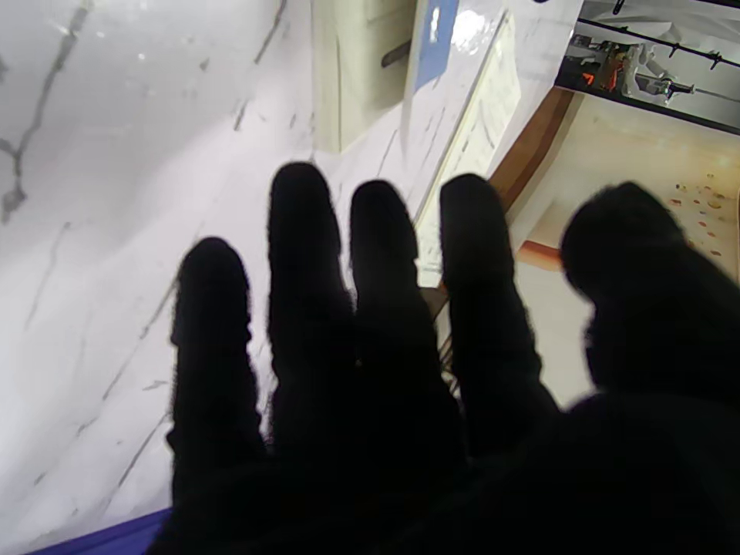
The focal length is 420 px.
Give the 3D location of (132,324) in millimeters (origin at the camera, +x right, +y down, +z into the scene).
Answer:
(-89, 18, 157)

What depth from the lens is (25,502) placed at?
0.150 metres

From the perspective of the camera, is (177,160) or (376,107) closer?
(177,160)

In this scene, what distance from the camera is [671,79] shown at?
2.470 meters

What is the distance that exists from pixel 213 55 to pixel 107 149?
1.82 inches

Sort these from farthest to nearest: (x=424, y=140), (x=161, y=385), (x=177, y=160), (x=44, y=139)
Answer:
(x=424, y=140)
(x=161, y=385)
(x=177, y=160)
(x=44, y=139)

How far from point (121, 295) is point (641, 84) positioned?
3177 millimetres

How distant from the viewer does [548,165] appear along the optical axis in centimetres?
84.0

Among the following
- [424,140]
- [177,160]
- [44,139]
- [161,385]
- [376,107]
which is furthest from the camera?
[424,140]

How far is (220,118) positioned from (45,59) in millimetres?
56

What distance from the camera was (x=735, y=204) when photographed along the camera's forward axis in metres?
0.721

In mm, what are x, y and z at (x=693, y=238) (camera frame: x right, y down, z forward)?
(535, -64, 685)

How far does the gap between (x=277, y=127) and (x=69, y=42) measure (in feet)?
0.270

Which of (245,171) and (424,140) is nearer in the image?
(245,171)

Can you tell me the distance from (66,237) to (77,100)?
3.9cm

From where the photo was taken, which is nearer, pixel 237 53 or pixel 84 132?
pixel 84 132

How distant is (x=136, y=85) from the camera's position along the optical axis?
12.0cm

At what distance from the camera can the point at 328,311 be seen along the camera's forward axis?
0.095 m

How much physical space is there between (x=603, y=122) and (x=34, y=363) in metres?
1.053

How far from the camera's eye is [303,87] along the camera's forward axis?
179mm

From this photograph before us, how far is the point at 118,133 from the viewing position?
122 mm

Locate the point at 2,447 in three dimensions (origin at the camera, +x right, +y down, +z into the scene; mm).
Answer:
(-118, 55, 134)

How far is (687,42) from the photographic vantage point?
6.665 feet
